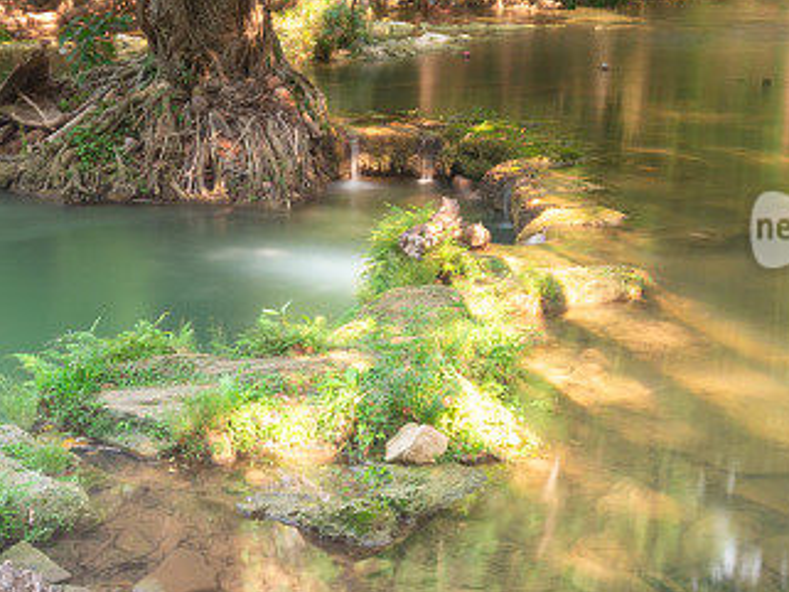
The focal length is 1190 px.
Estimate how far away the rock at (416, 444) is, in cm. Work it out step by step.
Opposite edges: (385, 445), (448, 445)
Actual size: about 31.7 cm
Size in pixels = 448 - 385 = 63 px
Depth = focal length * actual size / size in pixels = 1190 * 31.7 / 63 = 598.8 cm
